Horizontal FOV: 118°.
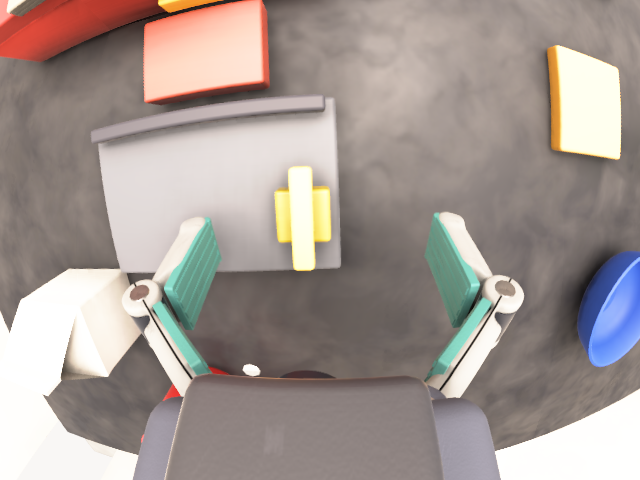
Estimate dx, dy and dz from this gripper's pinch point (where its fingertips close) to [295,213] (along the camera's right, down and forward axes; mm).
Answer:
(-12, -10, -1)

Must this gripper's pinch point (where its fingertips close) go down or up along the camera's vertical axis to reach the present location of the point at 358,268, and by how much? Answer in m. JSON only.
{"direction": "down", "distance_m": 0.020}

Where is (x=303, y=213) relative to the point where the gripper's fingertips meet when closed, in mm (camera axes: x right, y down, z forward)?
(-8, -10, -1)

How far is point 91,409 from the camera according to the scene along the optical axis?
25.9 centimetres

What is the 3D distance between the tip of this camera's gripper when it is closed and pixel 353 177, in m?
0.059

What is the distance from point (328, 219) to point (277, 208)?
25mm

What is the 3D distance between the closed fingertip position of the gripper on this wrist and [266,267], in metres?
0.046

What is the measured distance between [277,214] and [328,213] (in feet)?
0.079

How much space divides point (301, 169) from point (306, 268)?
0.149ft

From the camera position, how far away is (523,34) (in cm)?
14.6

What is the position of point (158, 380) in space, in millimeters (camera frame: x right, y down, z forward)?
(-146, 127, 234)

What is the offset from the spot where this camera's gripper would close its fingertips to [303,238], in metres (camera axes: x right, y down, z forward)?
(-0.008, 0.001, 0.003)

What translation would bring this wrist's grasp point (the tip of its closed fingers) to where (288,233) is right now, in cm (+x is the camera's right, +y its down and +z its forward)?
(-1.6, -0.1, 1.1)

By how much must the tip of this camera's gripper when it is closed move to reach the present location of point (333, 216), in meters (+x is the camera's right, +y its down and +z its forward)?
(0.006, -0.010, 0.022)

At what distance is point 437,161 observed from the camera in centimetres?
17.6

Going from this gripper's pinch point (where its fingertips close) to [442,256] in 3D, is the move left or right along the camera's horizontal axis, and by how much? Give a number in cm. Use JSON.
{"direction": "right", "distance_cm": 4.8}

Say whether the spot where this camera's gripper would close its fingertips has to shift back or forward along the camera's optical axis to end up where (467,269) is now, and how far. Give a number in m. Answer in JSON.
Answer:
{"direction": "back", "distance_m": 0.038}

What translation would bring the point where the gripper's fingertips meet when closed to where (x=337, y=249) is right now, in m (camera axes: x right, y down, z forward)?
(0.008, 0.007, 0.028)

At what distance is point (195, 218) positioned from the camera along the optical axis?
5.01 inches

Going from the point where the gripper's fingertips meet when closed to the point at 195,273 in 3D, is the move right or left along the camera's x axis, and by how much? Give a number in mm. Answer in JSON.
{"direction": "left", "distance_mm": 49}
